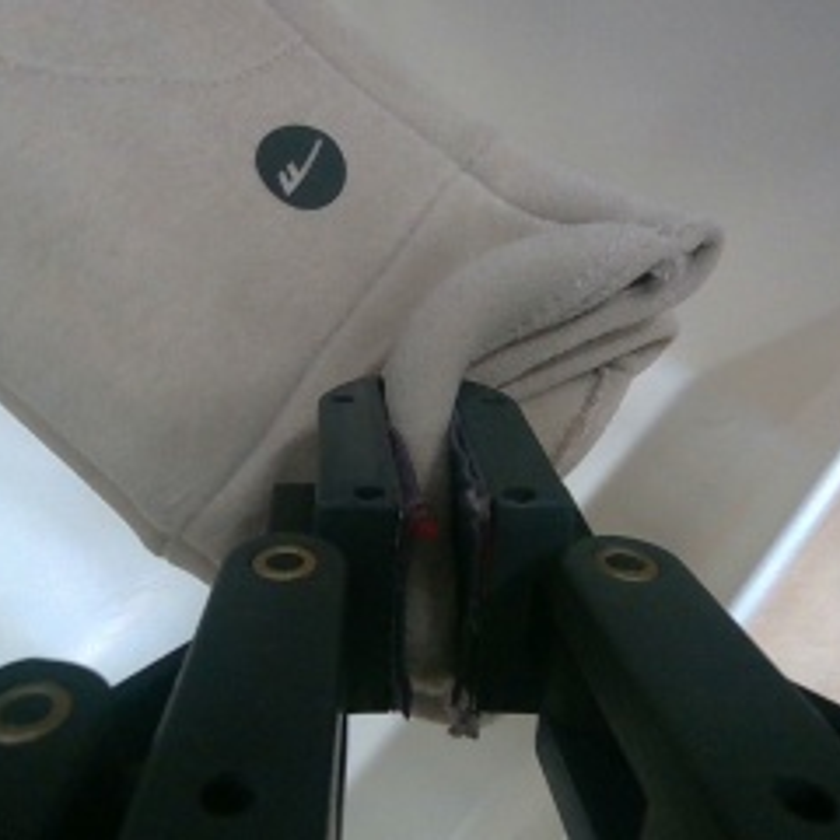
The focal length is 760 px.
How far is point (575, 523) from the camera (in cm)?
7.6
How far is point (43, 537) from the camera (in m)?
0.209
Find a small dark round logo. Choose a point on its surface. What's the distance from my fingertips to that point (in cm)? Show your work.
Where the fingertips would meet: at (404, 471), depth ≈ 11.4 cm
Small dark round logo: at (299, 159), depth ≈ 14.2 cm
Ahead = object depth − fingertip depth = 14.2 − 11.4 = 2.8 cm
Right of the fingertips ≈ -1.7 cm
Down from the fingertips ≈ -5.6 cm
Straight-line distance = √(ahead² + right² + down²) = √(2.8² + (-1.7)² + (-5.6)²) = 6.5 cm
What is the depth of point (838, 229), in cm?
22.5
